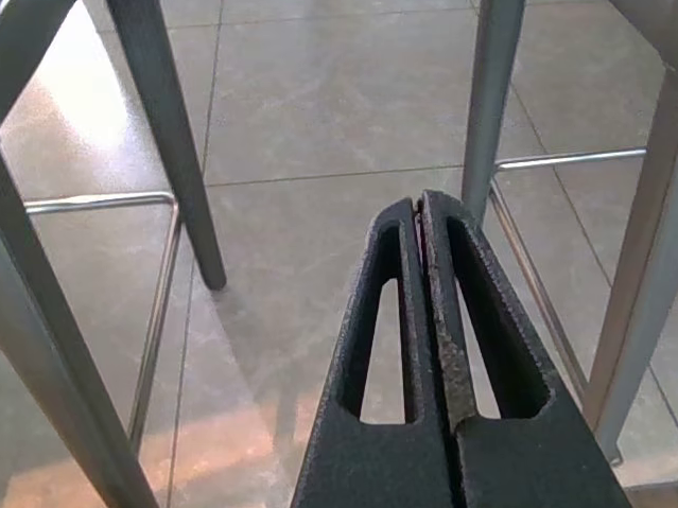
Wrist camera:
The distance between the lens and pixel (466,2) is 1601 mm.
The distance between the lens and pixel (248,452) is 804 mm.
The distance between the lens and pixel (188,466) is 797 mm.
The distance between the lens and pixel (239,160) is 1206 mm.
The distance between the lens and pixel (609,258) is 997 mm.
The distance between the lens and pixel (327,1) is 1638 mm.
